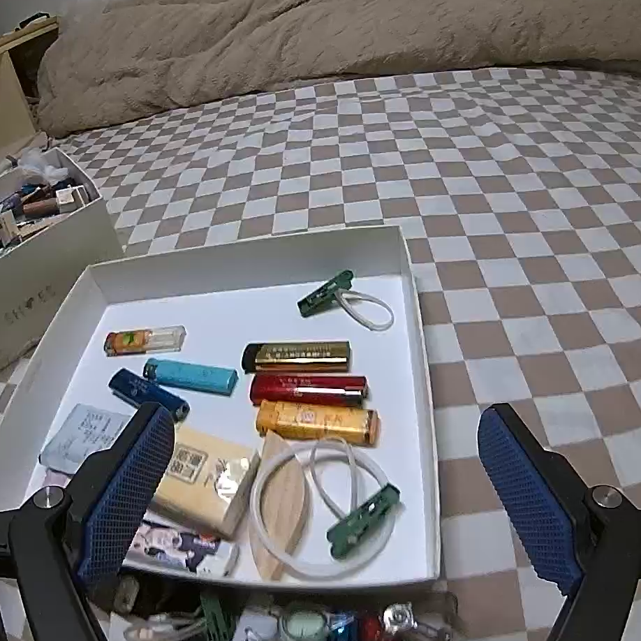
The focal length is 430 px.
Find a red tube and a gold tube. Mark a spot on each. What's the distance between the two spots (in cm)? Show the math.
Red tube: at (271, 386), depth ≈ 29.1 cm
Gold tube: at (295, 421), depth ≈ 26.7 cm
Difference across the image ≈ 2.5 cm
Depth difference = 29.1 − 26.7 = 2.4 cm
Distance = √(difference across the image² + depth difference²) = √(2.5² + 2.4²) = 3.5 cm
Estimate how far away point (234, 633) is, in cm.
17.0
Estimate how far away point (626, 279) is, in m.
0.323
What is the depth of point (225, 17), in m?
0.809
